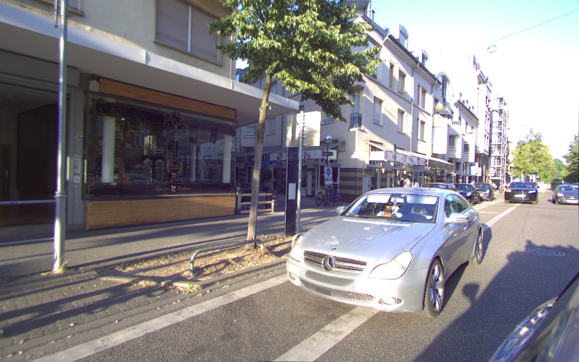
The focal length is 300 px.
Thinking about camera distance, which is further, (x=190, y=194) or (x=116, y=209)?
(x=190, y=194)

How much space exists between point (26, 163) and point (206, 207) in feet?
22.7

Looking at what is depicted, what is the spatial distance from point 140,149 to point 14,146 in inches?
282

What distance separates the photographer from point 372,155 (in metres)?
18.4

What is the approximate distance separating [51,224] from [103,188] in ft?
4.21

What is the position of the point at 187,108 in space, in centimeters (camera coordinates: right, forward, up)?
(-299, 910, 202)

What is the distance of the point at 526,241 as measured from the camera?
7.31 m

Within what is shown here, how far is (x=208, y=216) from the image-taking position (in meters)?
9.72

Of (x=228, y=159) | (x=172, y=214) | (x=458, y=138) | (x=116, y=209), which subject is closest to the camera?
(x=116, y=209)

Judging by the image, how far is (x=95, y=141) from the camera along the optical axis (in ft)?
52.9

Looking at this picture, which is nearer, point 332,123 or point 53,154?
point 53,154

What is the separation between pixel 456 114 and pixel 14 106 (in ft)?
124

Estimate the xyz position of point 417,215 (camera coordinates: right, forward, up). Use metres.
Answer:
(1.96, 4.44, -0.54)

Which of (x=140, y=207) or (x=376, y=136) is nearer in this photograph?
(x=140, y=207)

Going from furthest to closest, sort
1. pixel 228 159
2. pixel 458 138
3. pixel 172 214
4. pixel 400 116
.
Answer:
pixel 458 138, pixel 400 116, pixel 228 159, pixel 172 214

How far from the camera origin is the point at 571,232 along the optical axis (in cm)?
866

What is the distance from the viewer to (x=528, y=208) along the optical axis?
16.6 metres

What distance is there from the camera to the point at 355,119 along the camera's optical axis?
18.3 meters

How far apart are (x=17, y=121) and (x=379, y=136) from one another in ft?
58.5

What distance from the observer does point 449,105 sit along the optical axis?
32177 mm

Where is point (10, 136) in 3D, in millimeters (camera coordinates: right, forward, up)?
(-9477, 10308, 1353)

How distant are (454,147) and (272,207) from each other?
29155 millimetres

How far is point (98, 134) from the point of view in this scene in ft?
53.4
